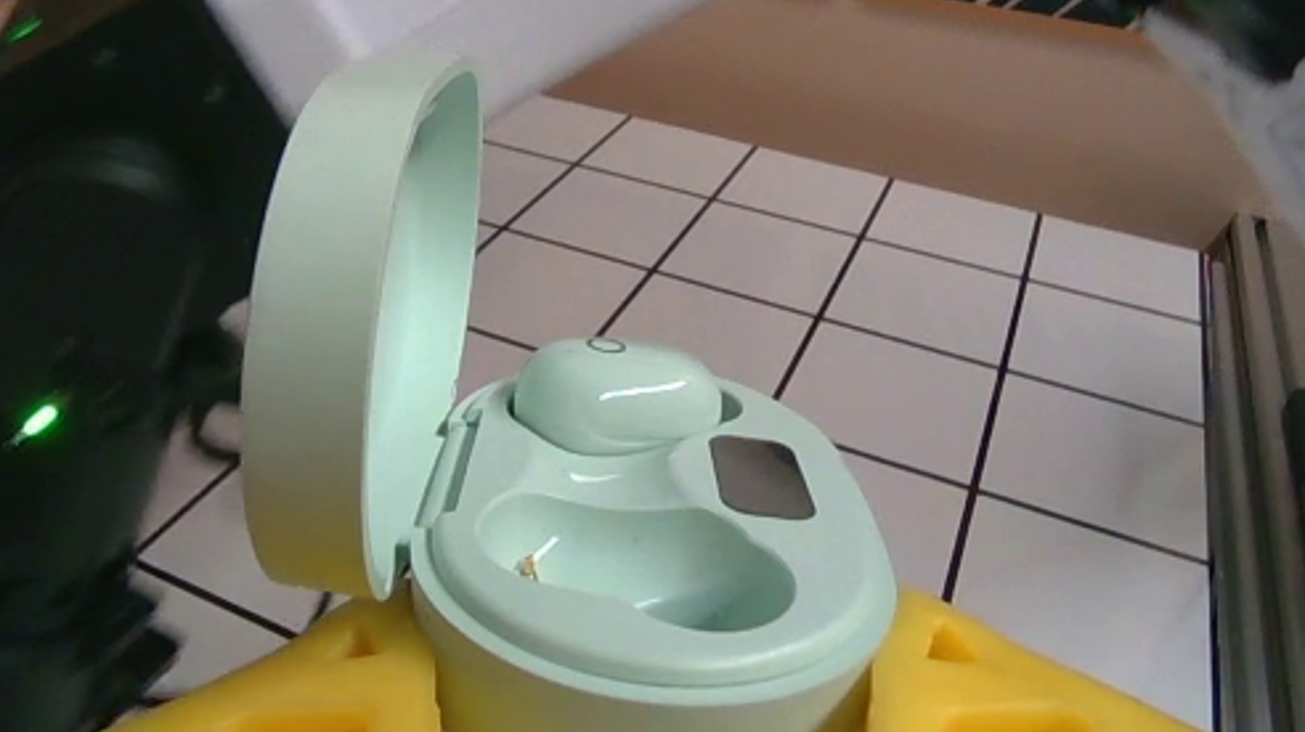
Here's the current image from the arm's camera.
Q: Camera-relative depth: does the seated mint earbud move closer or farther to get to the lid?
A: Closer.
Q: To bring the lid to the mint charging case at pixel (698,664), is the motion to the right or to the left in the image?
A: Right.
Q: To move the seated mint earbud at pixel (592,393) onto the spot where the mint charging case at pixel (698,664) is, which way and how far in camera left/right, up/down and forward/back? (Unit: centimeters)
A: Right by 0.8 centimeters, down by 1.5 centimeters and back by 3.1 centimeters.
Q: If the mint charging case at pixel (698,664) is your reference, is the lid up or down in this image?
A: Up.
